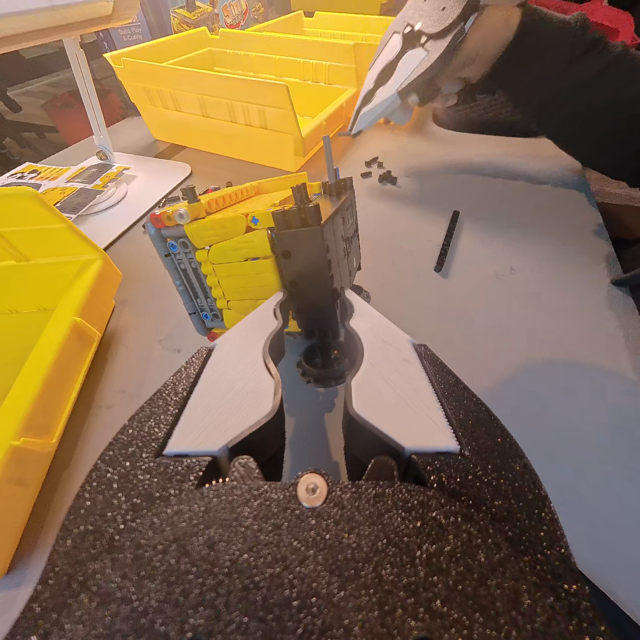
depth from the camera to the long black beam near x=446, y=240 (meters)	0.29
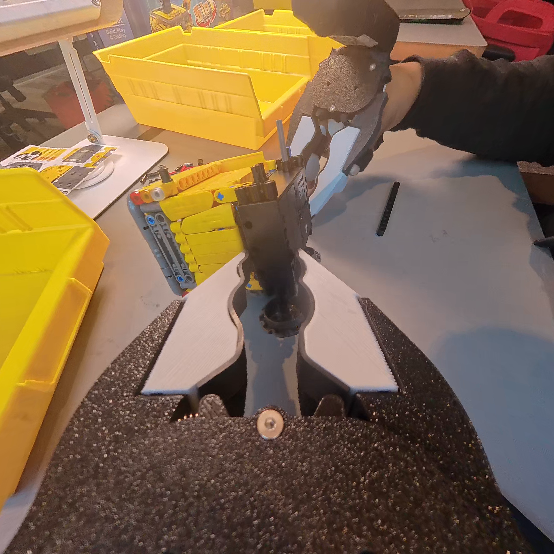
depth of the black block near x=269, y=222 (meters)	0.13
